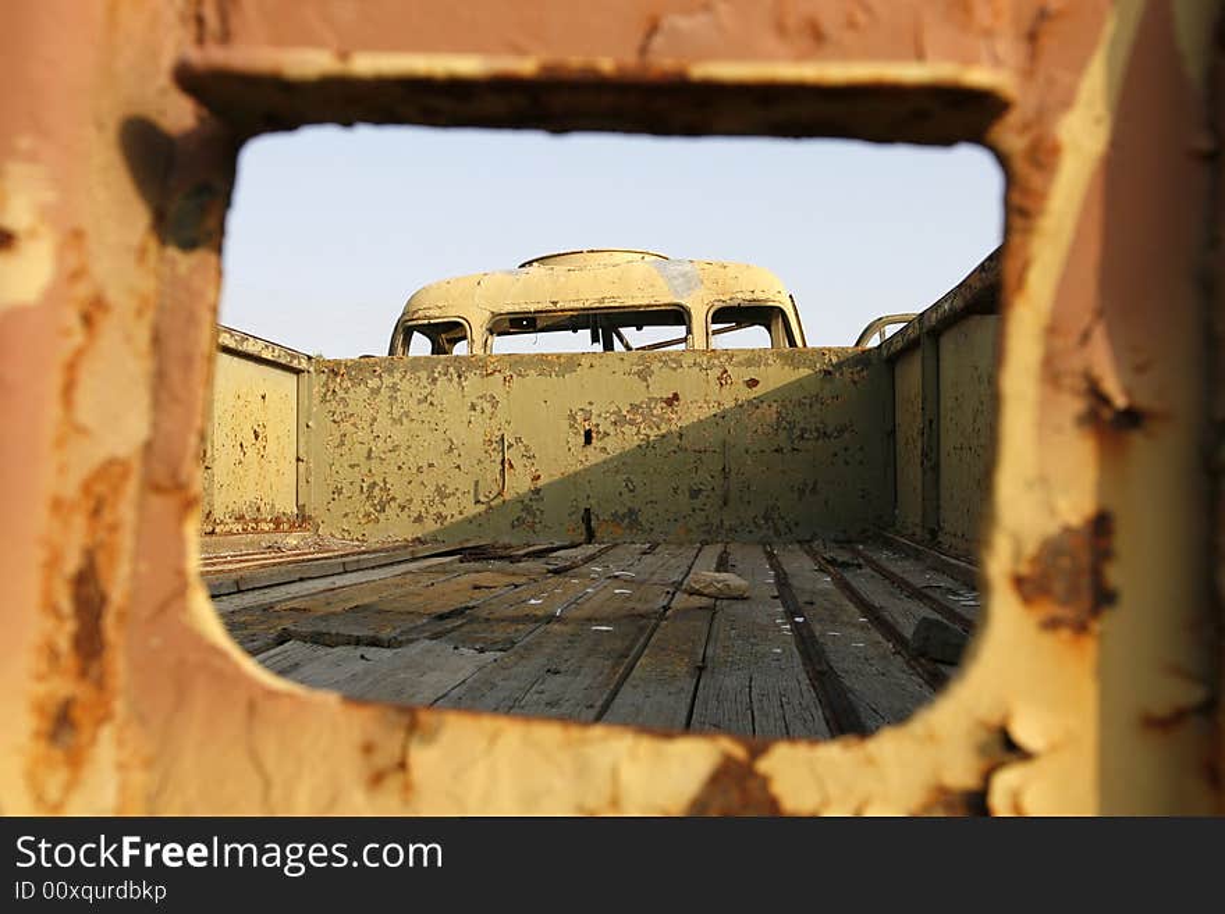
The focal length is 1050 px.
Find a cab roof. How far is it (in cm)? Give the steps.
Pixel: (595, 285)
Opposite edges: (408, 299), (776, 277)
Apparent size = √((776 − 408)² + (299 − 277)²) = 369 px
Real size ≈ 152.6 cm
Depth = focal length × real size / apparent size = 1050 × 152.6 / 369 = 434.2 cm
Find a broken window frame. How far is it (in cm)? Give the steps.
Pixel: (593, 324)
Opposite edges: (485, 327), (691, 324)
Apparent size = √((691 − 485)² + (327 − 324)²) = 206 px
Real size ≈ 87.7 cm
Depth = focal length × real size / apparent size = 1050 × 87.7 / 206 = 447.0 cm
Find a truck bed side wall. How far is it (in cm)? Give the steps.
Pixel: (604, 445)
Opposite edges: (312, 450), (884, 441)
Apparent size = √((884 − 312)² + (450 − 441)²) = 572 px
Real size ≈ 205.1 cm
Depth = focal length × real size / apparent size = 1050 × 205.1 / 572 = 376.5 cm
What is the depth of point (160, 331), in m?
1.244
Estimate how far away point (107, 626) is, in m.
1.230
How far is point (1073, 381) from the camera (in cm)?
120.3
